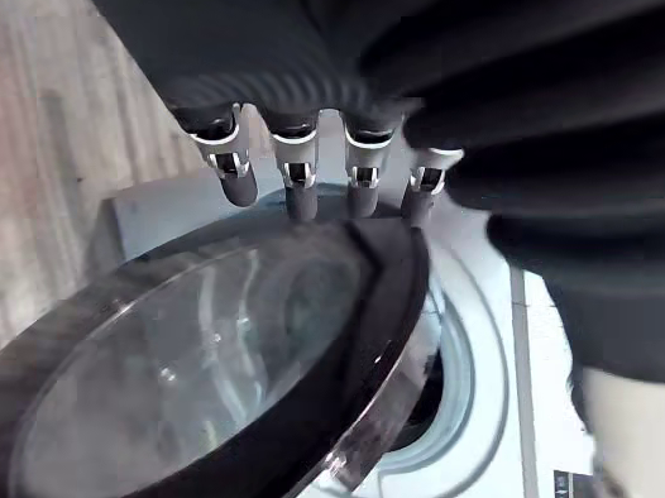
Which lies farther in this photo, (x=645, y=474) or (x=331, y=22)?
(x=645, y=474)

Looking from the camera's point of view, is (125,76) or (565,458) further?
(125,76)

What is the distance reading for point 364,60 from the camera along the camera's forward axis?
2.59 inches

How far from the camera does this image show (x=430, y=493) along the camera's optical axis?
49.0 cm

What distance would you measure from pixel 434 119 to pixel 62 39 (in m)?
0.776

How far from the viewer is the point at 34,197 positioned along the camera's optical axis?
605 mm

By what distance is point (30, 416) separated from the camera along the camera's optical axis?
0.479ft

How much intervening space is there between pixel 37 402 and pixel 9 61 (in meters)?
0.639

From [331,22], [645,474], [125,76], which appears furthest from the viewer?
[125,76]

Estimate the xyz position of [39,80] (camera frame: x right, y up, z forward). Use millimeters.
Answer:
(-430, 250, 612)

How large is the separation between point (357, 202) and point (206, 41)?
3.83 inches

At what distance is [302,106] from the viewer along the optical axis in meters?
0.087

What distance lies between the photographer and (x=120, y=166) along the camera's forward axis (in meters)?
0.690

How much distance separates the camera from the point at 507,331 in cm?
37.5

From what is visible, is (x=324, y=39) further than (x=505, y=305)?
No

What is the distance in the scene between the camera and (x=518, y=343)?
370 mm

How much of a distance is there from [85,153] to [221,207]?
0.289m

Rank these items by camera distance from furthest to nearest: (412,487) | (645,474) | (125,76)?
(125,76), (412,487), (645,474)

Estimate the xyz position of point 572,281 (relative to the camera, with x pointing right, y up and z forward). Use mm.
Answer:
(55, -7, 83)

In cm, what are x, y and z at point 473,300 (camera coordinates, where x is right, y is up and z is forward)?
(14.8, -5.4, 38.8)

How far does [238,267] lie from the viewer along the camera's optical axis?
18.2 centimetres

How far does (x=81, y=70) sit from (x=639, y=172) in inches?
31.56

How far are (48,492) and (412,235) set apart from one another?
0.489 ft
